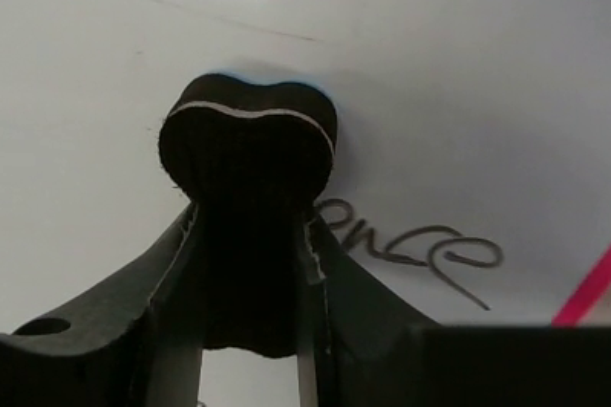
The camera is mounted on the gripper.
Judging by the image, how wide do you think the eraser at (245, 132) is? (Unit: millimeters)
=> 39 millimeters
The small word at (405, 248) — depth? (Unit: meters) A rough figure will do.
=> 0.17 meters
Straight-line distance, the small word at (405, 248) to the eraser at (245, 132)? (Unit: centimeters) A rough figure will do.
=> 6 centimeters
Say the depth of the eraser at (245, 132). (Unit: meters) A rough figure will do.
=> 0.13 meters
